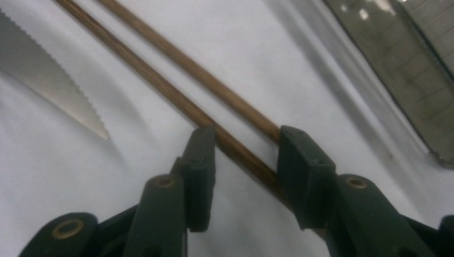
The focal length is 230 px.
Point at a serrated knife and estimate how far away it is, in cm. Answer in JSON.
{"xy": [48, 80], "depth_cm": 9.1}
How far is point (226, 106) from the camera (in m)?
0.116
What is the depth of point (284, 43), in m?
0.122
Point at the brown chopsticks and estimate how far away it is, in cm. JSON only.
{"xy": [177, 96], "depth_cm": 11.3}
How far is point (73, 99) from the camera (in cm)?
9.0
